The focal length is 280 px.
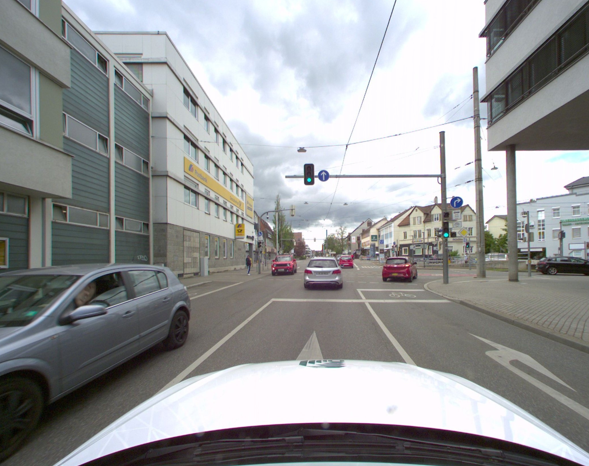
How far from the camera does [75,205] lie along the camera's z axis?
1257 centimetres

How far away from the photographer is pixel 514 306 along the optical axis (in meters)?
7.08

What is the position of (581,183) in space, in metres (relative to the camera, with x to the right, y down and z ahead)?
(42.95, -7.29, 38.23)

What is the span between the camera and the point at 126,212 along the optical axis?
619 inches

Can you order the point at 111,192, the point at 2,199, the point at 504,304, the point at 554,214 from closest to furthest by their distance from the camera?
1. the point at 504,304
2. the point at 2,199
3. the point at 111,192
4. the point at 554,214

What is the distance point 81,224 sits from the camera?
41.3ft

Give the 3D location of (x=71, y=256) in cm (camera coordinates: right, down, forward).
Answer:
(-901, 99, 1206)

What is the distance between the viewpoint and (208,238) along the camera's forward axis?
24349 mm

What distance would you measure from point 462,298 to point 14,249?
588 inches

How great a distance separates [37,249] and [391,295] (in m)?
12.9

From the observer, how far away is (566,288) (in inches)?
402

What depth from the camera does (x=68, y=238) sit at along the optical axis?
477 inches

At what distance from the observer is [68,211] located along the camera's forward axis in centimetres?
1203

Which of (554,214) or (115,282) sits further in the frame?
(554,214)

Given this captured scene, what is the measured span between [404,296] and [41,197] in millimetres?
13571

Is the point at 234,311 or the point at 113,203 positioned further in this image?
the point at 113,203

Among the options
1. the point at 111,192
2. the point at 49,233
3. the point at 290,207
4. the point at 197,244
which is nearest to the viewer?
the point at 49,233

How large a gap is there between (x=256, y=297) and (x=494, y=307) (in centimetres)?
754

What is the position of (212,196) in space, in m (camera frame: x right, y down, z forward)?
(-7.09, -3.04, 25.29)

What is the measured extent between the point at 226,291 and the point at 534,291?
1256 cm

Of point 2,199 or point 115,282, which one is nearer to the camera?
point 115,282

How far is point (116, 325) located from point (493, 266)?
36.0 meters

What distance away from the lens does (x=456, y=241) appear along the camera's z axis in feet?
184
